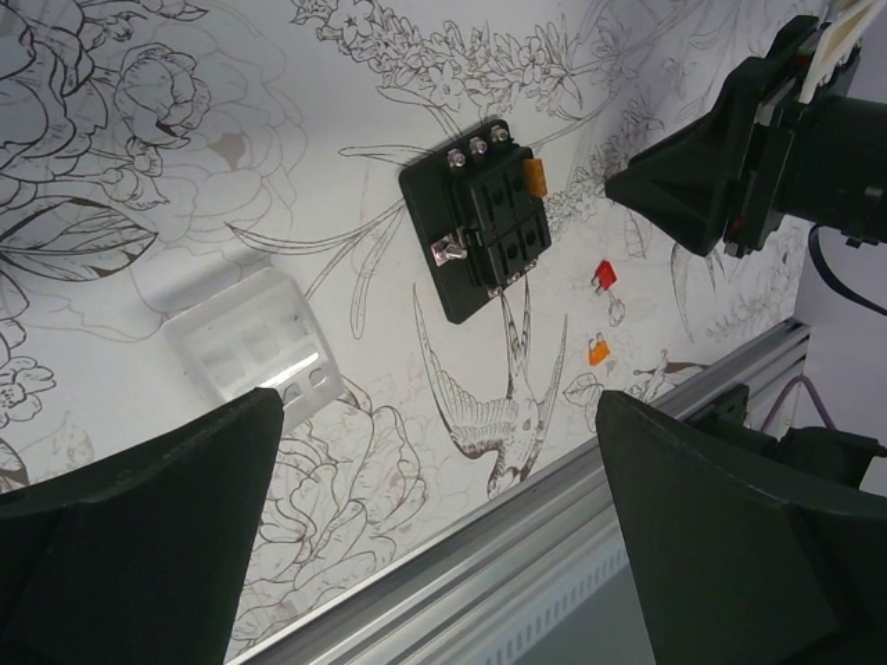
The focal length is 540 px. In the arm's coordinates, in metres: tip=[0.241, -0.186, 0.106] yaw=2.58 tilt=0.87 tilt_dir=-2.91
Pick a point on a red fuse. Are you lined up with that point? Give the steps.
Red fuse: pixel (604, 276)
Going straight down, the gripper lands at: (296, 335)
Gap right in the picture ≈ 0.236 m
Gap up in the picture ≈ -0.010 m, after correcting for the viewing angle (in raw pixels, the point is above the landing spot)
Picture right, in the arm's axes = (cos(yaw), sin(yaw)) = (cos(2.58), sin(2.58)) = (-0.846, 0.533)
Picture up, in the arm's axes = (-sin(yaw), cos(yaw)) = (-0.533, -0.846)
Move = gap right × picture right + gap up × picture up = 0.236 × (-0.846, 0.533) + (-0.010) × (-0.533, -0.846) = (-0.194, 0.134) m
Goal = tip + move = (0.241, -0.186) + (-0.194, 0.134) = (0.047, -0.052) m
Length of the move = √((-0.194)² + 0.134²) = 0.236 m
Lined up (within 0.02 m)? 0.236 ≥ 0.02, so no
